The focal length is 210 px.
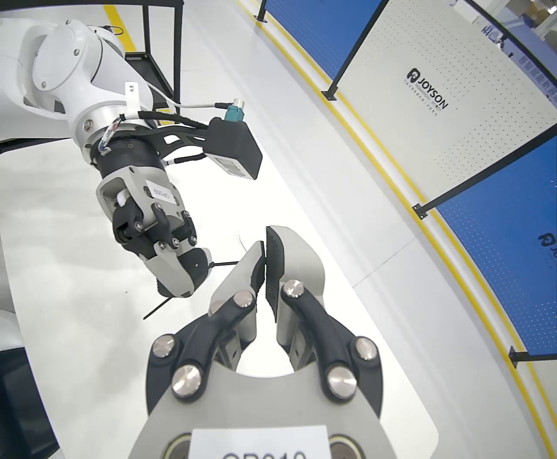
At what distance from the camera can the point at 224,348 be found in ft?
0.244

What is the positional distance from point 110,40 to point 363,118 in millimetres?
2164

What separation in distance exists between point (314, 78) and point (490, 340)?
2751 millimetres

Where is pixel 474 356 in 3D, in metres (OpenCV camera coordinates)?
(1.487, 0.902, 1.397)

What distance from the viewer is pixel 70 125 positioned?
0.607ft

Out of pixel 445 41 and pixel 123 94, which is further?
pixel 445 41

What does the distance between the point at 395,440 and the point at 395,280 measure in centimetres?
117.0

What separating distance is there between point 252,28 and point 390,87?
1674mm

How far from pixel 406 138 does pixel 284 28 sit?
67.59 inches

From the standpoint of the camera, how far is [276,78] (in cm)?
188.3

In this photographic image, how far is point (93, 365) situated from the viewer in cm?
30.2

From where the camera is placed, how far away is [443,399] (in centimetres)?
117.8

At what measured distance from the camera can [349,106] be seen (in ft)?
6.374

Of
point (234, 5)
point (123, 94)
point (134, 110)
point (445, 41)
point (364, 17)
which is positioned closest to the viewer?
point (134, 110)

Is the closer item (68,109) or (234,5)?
(68,109)

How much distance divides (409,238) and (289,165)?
1105 millimetres

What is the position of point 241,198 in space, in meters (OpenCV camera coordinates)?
(-0.067, -0.075, 0.515)

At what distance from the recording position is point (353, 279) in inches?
50.18

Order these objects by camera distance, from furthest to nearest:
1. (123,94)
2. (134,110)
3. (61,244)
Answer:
(61,244) > (123,94) > (134,110)

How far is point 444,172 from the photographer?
1.592 meters

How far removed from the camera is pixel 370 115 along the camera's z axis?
184.1 centimetres

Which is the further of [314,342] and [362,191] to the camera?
[362,191]

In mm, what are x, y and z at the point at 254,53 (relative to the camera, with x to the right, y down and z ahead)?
(-132, -1704, 1940)
